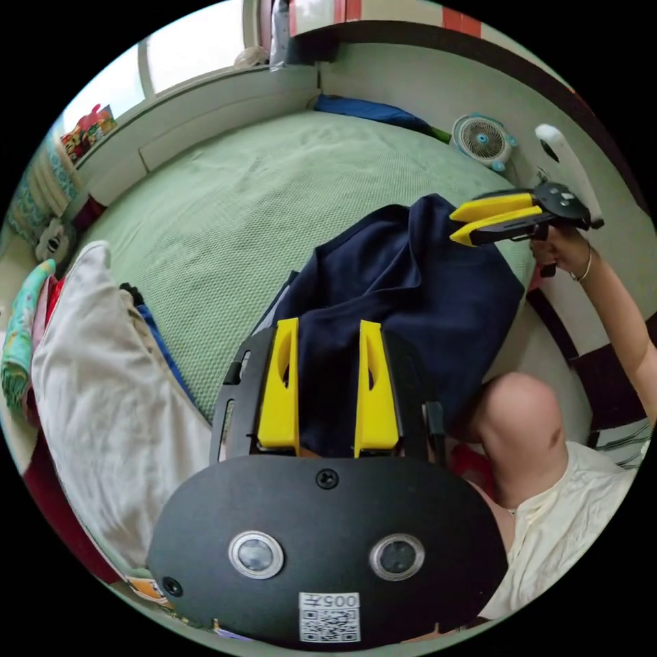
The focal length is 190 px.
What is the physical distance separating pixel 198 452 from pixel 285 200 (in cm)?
48.4

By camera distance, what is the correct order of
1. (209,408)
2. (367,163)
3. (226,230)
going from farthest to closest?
(367,163)
(226,230)
(209,408)

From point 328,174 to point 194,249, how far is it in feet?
1.28

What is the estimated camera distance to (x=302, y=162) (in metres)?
0.44

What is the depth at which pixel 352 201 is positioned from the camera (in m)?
0.37

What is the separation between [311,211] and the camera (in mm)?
357

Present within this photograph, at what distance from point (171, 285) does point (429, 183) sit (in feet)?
2.29

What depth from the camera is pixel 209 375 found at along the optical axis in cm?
25.1

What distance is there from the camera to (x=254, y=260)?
32.1cm

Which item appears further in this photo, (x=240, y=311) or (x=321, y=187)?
(x=321, y=187)

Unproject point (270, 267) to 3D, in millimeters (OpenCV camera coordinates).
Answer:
(-105, -116, 316)

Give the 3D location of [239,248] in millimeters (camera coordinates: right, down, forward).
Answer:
(-177, -166, 327)

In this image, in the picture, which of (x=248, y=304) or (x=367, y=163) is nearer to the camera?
(x=248, y=304)

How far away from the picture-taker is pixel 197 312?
0.28 meters

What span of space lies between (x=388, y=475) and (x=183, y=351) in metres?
0.33

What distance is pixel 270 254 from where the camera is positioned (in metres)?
0.33

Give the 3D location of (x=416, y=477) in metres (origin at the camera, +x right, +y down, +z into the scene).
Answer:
(0.026, 0.044, 0.046)

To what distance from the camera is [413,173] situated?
1.391ft

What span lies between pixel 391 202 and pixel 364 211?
79mm

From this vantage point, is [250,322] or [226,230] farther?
[226,230]

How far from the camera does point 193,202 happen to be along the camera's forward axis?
39.1 cm

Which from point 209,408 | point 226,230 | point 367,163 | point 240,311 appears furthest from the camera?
point 367,163

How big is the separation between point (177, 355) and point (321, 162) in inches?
24.44
